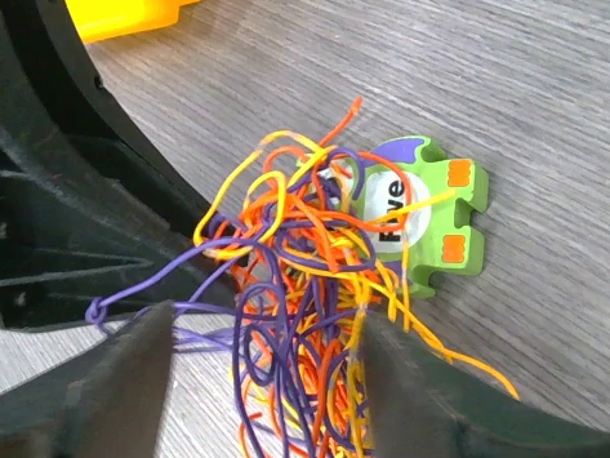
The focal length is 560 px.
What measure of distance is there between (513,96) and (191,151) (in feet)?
0.50

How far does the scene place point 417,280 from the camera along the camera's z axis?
19.1 cm

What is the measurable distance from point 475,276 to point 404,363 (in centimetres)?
10.0

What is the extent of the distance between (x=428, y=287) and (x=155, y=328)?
105 millimetres

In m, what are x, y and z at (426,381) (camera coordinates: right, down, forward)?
(0.020, 0.026, 0.094)

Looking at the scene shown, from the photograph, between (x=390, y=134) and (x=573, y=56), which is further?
(x=390, y=134)

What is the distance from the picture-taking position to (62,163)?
0.483ft

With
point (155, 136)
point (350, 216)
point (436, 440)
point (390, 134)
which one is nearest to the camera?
point (436, 440)

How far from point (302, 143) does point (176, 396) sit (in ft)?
0.42

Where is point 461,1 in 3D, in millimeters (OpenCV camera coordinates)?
(58, -85, 216)

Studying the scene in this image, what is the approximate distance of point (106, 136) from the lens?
17.4 cm

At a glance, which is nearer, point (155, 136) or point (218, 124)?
point (218, 124)

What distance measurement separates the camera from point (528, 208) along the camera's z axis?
0.19 meters

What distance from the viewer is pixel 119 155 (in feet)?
0.58

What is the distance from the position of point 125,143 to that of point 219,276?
52mm

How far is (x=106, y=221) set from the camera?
160 millimetres

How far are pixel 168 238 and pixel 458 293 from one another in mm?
101

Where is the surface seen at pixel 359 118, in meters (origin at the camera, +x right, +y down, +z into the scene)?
(0.022, -0.045, 0.231)

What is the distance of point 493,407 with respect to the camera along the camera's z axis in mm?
83

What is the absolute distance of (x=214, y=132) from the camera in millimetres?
272

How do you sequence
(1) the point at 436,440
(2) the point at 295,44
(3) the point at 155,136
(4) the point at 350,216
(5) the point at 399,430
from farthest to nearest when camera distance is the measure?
1. (3) the point at 155,136
2. (2) the point at 295,44
3. (4) the point at 350,216
4. (5) the point at 399,430
5. (1) the point at 436,440

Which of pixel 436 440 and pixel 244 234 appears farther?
pixel 244 234

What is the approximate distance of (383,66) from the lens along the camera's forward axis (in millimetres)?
229
